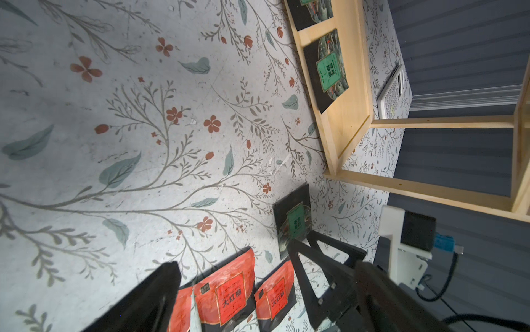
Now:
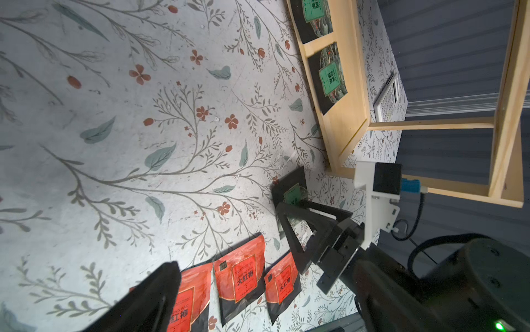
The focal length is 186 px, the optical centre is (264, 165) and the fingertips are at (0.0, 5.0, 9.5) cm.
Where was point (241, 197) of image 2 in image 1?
[226, 210]
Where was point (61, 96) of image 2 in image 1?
out of view
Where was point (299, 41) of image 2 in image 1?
[294, 27]
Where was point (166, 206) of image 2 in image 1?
[130, 228]
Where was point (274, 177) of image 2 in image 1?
[265, 185]
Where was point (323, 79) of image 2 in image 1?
[321, 73]
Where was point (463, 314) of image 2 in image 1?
out of view
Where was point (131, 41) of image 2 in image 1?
[71, 26]
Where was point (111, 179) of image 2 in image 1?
[53, 202]
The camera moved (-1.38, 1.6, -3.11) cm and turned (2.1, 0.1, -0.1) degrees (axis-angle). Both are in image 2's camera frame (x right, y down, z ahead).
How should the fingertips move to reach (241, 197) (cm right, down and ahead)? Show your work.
In image 1: (226, 210)
Lens distortion: small
Without the rotation = (226, 210) rotated by (-2.1, -0.1, 0.1) degrees = (225, 217)
Shift in y = 217 - 197 = 20 px
Pixels from centre = 217 - 165 = 52 px
Depth = (focal length × move down - pixels from centre × move ahead) / shift = (186 × 1.6 - 52 × (-3.11)) / 20 = (297.6 - (-161.72)) / 20 = 459.32 / 20 = 23.0 cm
Right of the camera ≈ -2.8 cm
Down from the camera ≈ 3.7 cm
From the fingertips = (right, down, depth) - fingertips = (-2.8, 3.7, 23.0) - (0.0, 5.0, 9.5) = (-2.8, -1.3, 13.5) cm
Would closing now pinch that exact spot? no
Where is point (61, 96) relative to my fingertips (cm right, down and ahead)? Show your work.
In image 1: out of view, so can't triangulate
Depth ≈ 12.8 cm
Right of the camera ≈ -14.0 cm
Down from the camera ≈ -4.4 cm
From the fingertips = (right, down, depth) - fingertips = (-14.0, -4.4, 12.8) - (0.0, 5.0, 9.5) = (-14.0, -9.4, 3.3) cm
Would closing now pinch that exact spot? no
